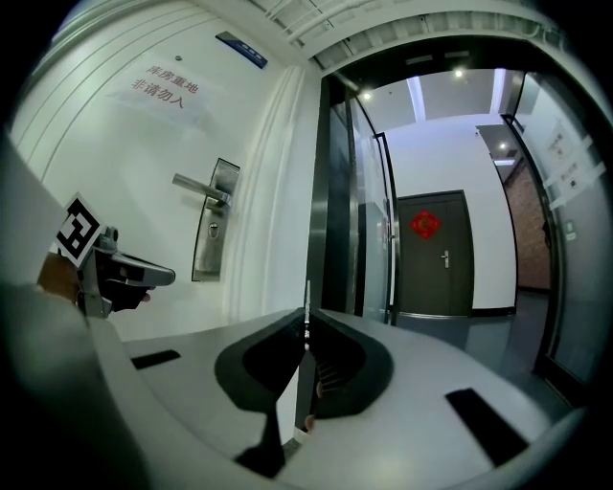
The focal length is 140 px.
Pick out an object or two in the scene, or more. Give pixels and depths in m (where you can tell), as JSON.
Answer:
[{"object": "bare keyhole", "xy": [212, 230], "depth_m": 0.318}, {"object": "dark door", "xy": [428, 254], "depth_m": 2.084}, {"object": "steel-framed glass door", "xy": [369, 220]}, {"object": "thin metal key", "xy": [307, 296]}]

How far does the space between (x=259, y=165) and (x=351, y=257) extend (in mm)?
427

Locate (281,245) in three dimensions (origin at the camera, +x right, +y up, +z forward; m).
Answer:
(-0.084, -0.012, 0.448)

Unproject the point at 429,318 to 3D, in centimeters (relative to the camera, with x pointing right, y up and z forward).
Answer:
(206.4, -130.2, 185.4)

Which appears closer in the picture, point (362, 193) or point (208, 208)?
point (208, 208)

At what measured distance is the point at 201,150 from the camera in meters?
0.294

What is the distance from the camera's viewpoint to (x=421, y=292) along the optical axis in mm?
2040

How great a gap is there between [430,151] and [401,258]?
2364 mm

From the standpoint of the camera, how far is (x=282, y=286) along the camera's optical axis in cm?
44.4

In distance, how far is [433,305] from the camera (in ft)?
6.147

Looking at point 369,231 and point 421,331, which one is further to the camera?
point 421,331

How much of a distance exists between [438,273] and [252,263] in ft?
9.416

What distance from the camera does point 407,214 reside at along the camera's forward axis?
2.397 meters

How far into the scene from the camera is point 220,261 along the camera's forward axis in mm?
333

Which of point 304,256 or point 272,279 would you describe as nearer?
point 272,279

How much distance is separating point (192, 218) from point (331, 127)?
774mm

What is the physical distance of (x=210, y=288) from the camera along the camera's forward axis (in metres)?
0.312

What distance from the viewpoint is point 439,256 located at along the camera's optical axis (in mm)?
1970
